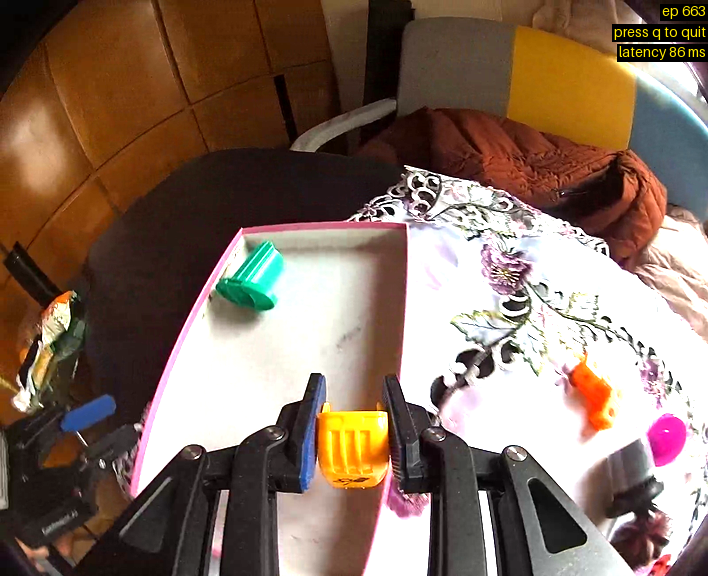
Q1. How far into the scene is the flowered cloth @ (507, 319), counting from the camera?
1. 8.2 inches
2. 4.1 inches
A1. 1

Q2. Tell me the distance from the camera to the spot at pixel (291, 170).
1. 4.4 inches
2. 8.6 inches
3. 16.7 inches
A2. 3

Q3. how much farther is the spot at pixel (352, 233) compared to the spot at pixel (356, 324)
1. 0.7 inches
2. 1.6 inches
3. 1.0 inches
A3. 2

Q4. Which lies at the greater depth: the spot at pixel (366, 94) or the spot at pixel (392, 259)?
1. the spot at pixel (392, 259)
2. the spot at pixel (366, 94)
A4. 2

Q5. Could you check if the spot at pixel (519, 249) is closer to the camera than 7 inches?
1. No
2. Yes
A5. 1

